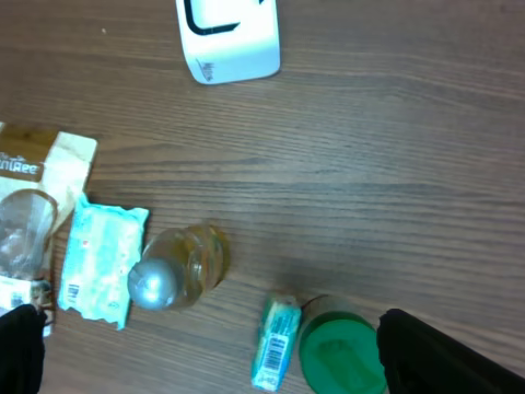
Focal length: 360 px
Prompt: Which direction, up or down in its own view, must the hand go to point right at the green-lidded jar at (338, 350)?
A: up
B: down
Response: B

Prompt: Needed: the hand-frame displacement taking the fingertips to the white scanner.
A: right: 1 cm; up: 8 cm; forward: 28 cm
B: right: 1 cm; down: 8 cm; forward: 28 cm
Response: A

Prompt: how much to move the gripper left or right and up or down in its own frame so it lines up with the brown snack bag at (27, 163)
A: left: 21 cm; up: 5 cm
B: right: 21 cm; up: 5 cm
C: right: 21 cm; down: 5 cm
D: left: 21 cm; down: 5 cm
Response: D

